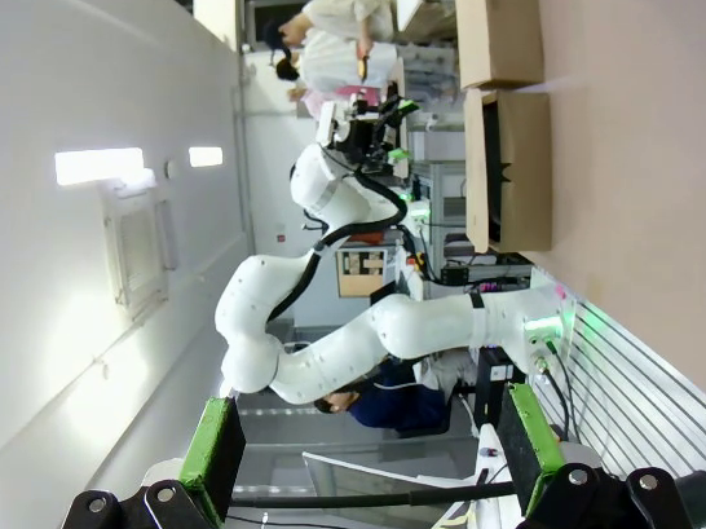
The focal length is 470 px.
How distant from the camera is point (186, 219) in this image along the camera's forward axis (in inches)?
157.50

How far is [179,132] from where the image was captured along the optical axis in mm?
3825

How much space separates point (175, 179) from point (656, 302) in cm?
388.0

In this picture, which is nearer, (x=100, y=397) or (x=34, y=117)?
(x=34, y=117)

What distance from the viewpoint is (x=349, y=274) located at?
341.7 cm

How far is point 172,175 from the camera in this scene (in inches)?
145.28

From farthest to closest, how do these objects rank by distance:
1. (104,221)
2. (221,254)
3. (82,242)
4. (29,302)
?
(221,254), (104,221), (82,242), (29,302)

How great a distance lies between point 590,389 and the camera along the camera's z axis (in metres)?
0.81

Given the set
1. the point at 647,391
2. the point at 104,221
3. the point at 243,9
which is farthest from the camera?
the point at 243,9

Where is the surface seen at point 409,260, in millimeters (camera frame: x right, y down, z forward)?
(339, -24, 2834)

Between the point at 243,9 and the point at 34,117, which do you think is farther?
the point at 243,9

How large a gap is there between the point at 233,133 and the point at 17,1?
412.3 centimetres

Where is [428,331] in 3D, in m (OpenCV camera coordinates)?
(0.144, 0.127, 0.882)

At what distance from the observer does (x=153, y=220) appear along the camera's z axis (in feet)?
10.83

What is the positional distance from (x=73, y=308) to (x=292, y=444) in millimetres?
2506

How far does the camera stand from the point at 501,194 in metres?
0.70

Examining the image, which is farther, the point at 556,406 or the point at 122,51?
the point at 122,51

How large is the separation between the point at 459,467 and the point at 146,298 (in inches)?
111.25

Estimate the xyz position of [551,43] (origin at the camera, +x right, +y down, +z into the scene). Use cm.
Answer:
(29.1, -32.5, 59.9)

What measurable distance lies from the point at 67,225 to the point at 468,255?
2.17m

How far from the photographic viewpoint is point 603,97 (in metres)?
0.49

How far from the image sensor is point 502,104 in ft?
2.13
